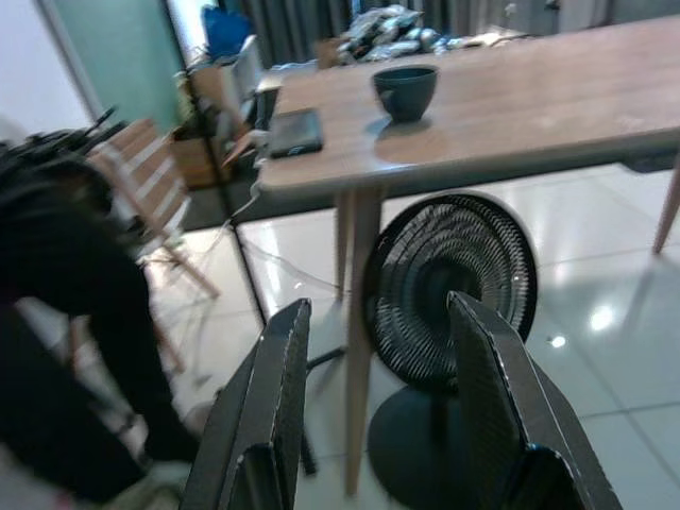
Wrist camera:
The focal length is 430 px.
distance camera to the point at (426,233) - 633 millimeters
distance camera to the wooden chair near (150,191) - 995 millimeters
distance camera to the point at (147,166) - 1005 millimeters
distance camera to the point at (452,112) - 614 millimeters
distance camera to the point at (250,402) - 72 millimeters
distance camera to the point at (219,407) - 73 millimeters
